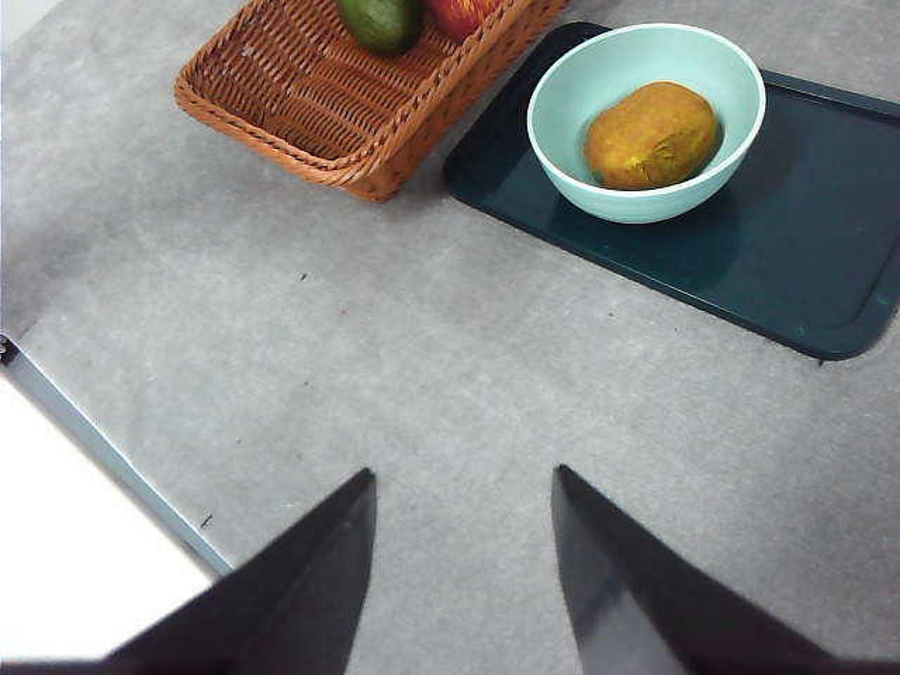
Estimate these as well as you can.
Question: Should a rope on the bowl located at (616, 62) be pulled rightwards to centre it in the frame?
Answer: no

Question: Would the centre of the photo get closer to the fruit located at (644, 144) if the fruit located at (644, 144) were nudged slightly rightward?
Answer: no

